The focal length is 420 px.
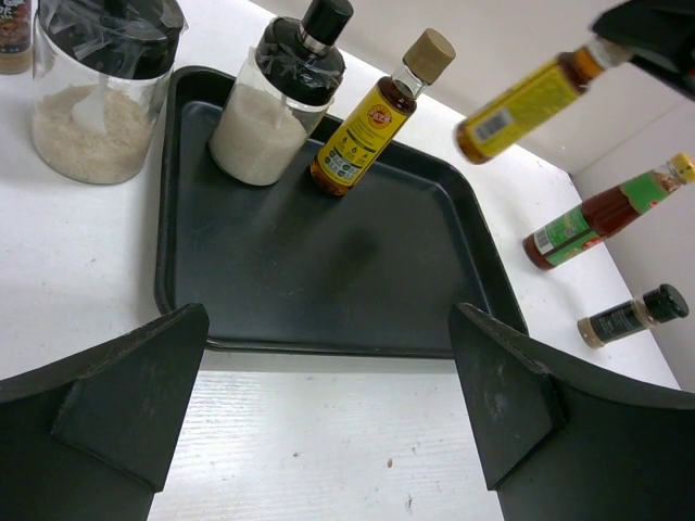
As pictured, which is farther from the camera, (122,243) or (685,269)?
(685,269)

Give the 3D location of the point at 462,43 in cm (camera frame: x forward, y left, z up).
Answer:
(58.9, -17.2, 31.3)

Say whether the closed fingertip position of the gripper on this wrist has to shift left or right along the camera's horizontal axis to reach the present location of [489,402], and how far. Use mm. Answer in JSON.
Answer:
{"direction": "right", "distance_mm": 44}

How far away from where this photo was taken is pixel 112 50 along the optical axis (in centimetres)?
19.4

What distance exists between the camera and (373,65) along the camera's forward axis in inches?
24.13

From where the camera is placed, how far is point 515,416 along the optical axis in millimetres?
94

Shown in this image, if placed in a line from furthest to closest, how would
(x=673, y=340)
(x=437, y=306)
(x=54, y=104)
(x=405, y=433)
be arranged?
1. (x=673, y=340)
2. (x=437, y=306)
3. (x=405, y=433)
4. (x=54, y=104)

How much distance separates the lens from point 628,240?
760 millimetres

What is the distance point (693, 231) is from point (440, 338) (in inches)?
23.13

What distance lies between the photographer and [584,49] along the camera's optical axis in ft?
1.00

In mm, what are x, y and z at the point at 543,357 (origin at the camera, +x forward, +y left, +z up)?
(92, -45, -20)

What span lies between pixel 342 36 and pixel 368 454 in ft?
1.72

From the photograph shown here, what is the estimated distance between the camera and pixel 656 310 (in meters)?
0.46

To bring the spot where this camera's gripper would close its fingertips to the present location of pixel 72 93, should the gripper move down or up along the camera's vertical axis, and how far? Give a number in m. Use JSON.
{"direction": "up", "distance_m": 0.104}

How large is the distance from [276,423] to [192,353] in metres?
0.13

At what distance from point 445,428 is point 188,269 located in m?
0.22

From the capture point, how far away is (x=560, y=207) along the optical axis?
0.70 meters

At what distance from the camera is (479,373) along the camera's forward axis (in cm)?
11.8

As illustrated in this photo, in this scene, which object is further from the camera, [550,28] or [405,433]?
[550,28]

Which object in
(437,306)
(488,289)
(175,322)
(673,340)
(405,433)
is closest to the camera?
(175,322)

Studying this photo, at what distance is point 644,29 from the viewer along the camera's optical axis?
0.27 meters

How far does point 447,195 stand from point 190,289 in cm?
34.0

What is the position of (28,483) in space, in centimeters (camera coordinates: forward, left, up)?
(6.8, 5.0, -3.5)

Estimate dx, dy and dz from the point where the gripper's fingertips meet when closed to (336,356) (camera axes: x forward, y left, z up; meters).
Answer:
(0.152, -0.002, -0.047)

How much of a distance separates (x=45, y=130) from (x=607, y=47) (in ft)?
1.20

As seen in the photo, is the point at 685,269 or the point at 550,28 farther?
the point at 685,269

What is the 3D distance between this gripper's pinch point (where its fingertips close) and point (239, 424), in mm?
129
